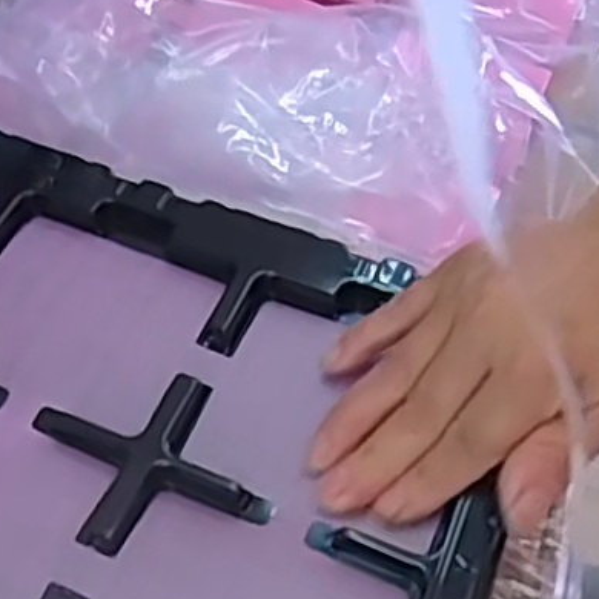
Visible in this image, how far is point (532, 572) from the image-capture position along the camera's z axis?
1.204 ft

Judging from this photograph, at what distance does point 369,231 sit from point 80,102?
0.478 ft

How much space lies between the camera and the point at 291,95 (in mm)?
407

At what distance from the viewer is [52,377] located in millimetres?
362

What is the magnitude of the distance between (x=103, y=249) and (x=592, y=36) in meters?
0.240

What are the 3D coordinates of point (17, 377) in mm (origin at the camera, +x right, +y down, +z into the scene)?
(-101, 27, 362)

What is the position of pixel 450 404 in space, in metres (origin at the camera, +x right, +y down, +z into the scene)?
(0.048, 0.033, 0.315)

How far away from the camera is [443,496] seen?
31.9cm

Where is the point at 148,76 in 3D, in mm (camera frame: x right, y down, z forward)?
(-67, -98, 428)

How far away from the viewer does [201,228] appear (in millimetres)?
386

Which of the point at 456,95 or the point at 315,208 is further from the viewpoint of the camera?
the point at 315,208

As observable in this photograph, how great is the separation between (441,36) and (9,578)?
211 mm

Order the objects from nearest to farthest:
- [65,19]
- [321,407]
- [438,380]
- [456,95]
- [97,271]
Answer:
[456,95]
[438,380]
[321,407]
[97,271]
[65,19]

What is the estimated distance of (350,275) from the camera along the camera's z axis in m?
0.370

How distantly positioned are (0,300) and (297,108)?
0.459ft

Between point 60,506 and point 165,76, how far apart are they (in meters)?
0.191

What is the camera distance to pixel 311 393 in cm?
35.7

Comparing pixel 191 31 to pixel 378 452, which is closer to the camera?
pixel 378 452

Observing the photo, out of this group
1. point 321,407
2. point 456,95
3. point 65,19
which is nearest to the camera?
point 456,95

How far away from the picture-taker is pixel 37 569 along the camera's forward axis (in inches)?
12.64

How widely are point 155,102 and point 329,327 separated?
0.441ft

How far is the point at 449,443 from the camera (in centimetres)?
31.6
